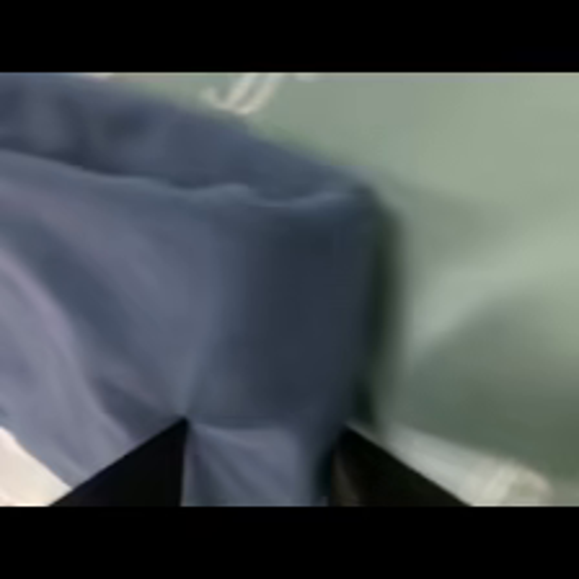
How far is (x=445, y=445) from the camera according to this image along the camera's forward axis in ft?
0.50

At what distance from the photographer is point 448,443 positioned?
151 mm

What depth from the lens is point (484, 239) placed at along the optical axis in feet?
0.38

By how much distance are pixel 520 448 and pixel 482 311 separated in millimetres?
36

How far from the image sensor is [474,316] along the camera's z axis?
12.7cm

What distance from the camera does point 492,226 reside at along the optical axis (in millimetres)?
113

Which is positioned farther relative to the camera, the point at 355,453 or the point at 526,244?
the point at 355,453

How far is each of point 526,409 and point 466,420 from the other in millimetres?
16

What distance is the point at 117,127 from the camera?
16.9 cm

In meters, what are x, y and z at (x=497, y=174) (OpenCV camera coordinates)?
(0.044, -0.027, 0.107)

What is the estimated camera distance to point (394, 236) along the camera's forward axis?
0.425ft

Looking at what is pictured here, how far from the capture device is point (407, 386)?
0.492 feet

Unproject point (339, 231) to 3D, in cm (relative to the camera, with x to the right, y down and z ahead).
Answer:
(2.0, -2.1, 13.7)

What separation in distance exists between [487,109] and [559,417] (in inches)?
2.61

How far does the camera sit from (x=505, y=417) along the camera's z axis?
13.5cm

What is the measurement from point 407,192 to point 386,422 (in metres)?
0.07

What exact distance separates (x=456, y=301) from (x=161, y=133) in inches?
3.49

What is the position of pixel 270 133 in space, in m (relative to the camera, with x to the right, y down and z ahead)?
(0.004, -0.044, 0.137)

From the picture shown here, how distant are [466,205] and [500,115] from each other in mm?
18

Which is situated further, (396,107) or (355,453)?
(355,453)
